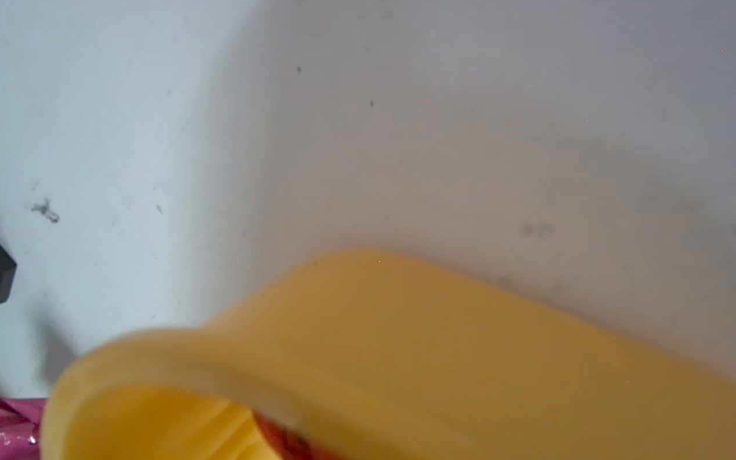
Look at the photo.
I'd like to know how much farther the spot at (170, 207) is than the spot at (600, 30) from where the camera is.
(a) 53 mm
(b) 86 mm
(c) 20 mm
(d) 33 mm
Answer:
a
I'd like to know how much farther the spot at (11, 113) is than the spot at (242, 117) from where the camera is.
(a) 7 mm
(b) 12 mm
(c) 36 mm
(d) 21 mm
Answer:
c
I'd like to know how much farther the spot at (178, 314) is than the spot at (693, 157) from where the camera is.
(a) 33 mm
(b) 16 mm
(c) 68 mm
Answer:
c
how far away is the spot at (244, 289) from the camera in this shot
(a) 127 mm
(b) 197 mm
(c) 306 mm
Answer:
a
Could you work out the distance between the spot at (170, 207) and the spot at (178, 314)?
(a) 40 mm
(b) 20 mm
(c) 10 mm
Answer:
a
